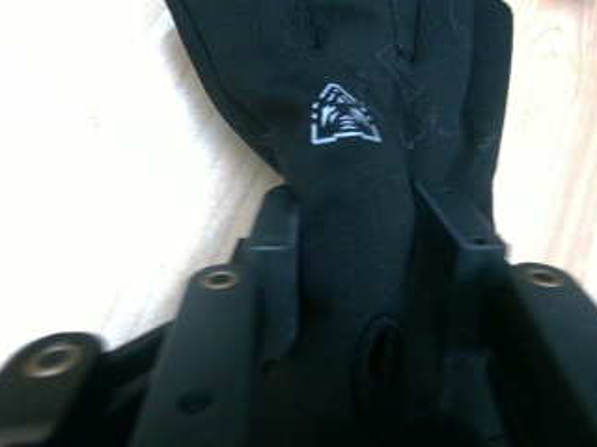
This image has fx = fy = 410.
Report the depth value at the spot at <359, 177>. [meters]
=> 0.090 meters.
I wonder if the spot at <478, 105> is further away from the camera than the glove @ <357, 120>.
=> Yep.
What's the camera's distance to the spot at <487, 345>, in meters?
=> 0.075 meters.
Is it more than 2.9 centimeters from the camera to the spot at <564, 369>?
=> Yep.
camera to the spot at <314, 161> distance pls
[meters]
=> 0.093 meters.
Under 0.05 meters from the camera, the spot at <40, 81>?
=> Nope.
